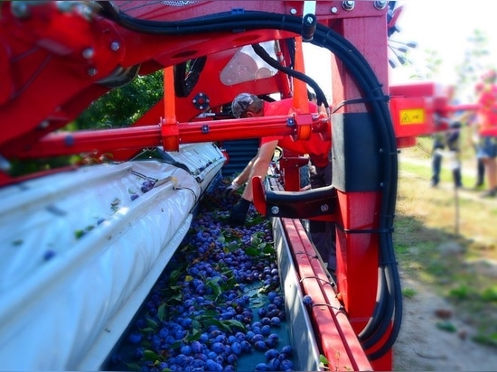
> What's nearer the camera in this picture, the person wearing cap at 267,156 or the black cable tie at 361,101?
black cable tie
> Where along the depth axis is the black rubber hose at 292,73, counting from the camera? Measure in metres. Roughly is fine.
3.0
